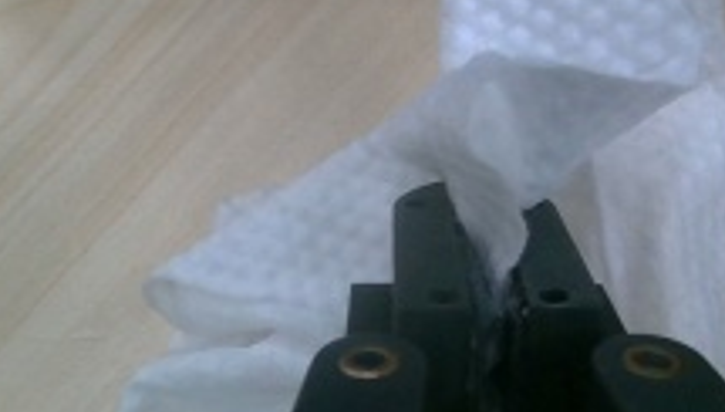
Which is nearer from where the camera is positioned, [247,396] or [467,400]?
[467,400]

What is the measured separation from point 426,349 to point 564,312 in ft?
0.05

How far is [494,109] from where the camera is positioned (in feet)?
0.32

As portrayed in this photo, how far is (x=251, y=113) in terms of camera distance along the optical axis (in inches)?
6.40

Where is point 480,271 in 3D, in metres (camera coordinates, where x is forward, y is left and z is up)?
(0.092, -0.015, -0.008)

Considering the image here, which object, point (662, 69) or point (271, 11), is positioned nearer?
point (662, 69)

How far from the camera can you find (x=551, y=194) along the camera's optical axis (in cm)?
9.9

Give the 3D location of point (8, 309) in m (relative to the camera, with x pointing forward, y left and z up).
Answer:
(0.139, 0.065, -0.019)

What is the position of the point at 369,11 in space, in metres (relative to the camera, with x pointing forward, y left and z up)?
(0.179, -0.002, 0.047)

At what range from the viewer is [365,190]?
0.11m

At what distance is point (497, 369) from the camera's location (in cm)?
8.4

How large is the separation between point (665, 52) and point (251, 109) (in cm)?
9.3

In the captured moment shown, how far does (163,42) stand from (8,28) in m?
0.03

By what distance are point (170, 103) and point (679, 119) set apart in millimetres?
106

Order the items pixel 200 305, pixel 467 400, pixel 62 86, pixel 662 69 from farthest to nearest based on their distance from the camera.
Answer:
pixel 62 86, pixel 200 305, pixel 662 69, pixel 467 400

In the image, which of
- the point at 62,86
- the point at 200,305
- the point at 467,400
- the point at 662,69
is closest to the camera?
the point at 467,400

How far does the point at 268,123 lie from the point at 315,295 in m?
0.07

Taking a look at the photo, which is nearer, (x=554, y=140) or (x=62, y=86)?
(x=554, y=140)

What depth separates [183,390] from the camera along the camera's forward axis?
0.350ft

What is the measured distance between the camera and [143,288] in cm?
14.0

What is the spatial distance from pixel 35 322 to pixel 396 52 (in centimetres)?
9.6

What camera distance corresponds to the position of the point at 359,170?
0.367 feet

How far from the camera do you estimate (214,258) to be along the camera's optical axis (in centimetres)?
12.3
